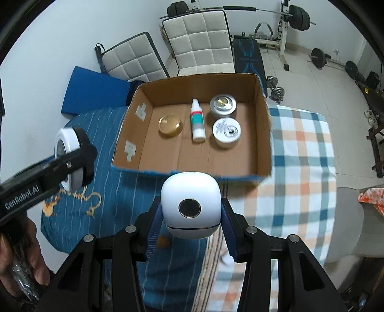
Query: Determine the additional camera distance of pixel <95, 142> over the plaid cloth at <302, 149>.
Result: 188 mm
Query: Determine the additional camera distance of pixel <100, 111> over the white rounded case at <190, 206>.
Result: 442 mm
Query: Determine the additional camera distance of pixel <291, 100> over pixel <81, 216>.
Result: 662 mm
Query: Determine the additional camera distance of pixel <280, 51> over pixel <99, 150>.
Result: 702 mm
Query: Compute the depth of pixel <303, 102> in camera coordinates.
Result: 1060 mm
